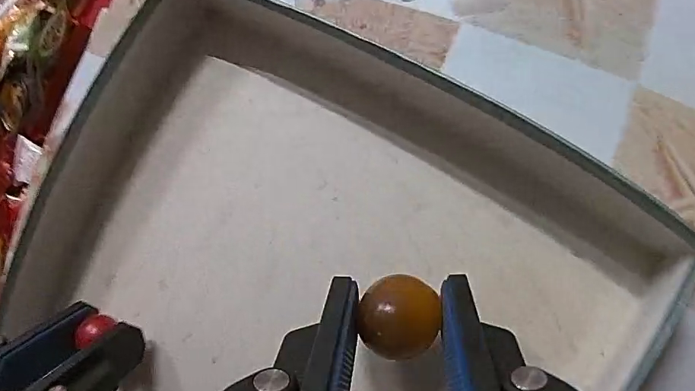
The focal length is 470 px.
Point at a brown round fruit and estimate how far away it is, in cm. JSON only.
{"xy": [401, 309], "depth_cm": 11.1}
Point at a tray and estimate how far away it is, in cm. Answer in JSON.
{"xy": [245, 154], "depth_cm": 16.8}
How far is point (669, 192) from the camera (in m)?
0.13
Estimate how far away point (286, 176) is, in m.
0.16
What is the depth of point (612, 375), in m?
0.11
